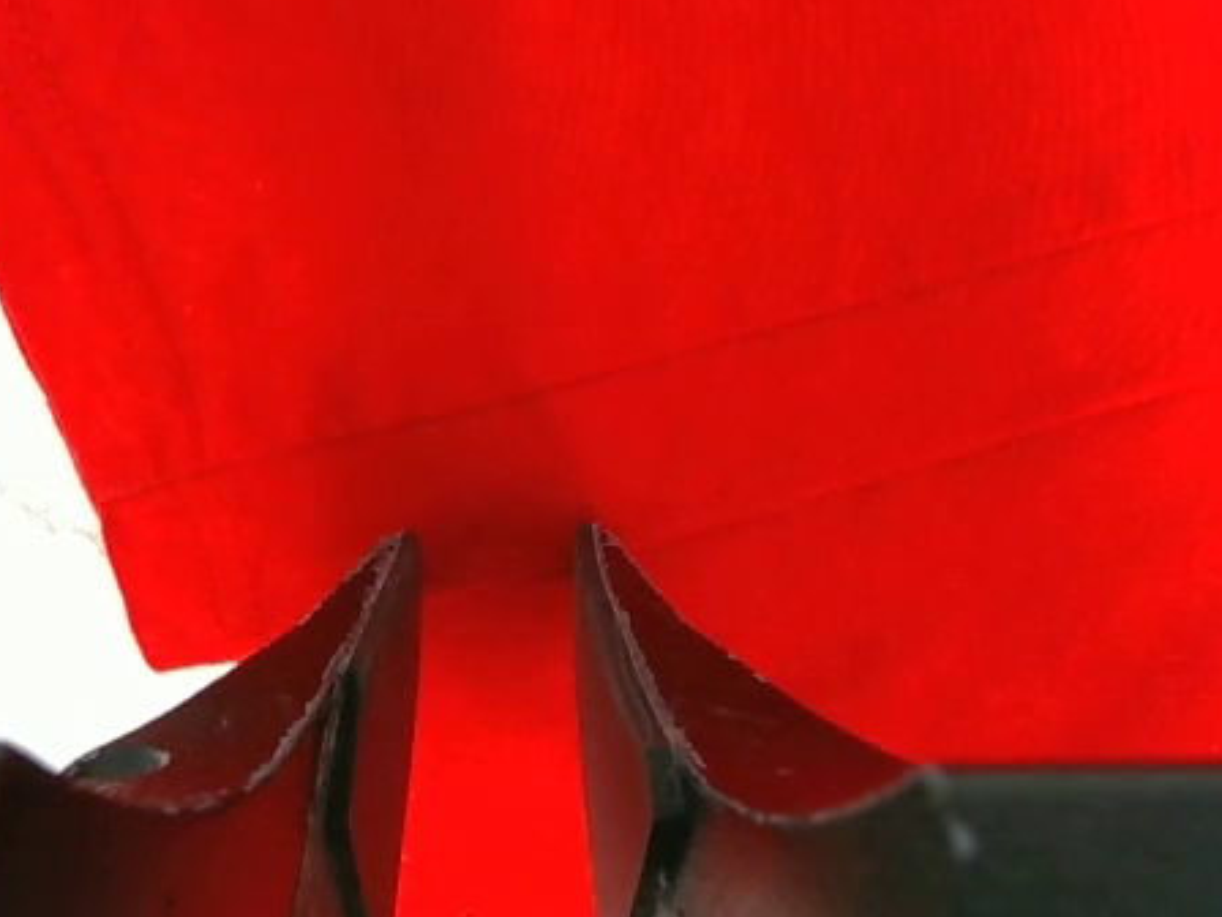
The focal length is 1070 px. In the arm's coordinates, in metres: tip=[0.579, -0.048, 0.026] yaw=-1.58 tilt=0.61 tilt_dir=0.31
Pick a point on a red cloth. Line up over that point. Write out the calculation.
Red cloth: at (811, 170)
Going straight down, the gripper lands at: (496, 545)
Gap right in the picture ≈ 0.039 m
Gap up in the picture ≈ 0.052 m
Picture right, in the arm's axes = (cos(yaw), sin(yaw)) = (cos(-1.58), sin(-1.58)) = (-0.009, -1.000)
Picture up, in the arm's axes = (-sin(yaw), cos(yaw)) = (1.000, -0.009)
Move = gap right · picture right + gap up · picture up = 0.039 · (-0.009, -1.000) + 0.052 · (1.000, -0.009) = (0.052, -0.039) m
Target = tip + move = (0.579, -0.048) + (0.052, -0.039) = (0.631, -0.087) m
Length of the move = √(0.052² + (-0.039)²) = 0.065 m
Lined up to begin with (within 0.02 m)? 0.065 ≥ 0.02, so no
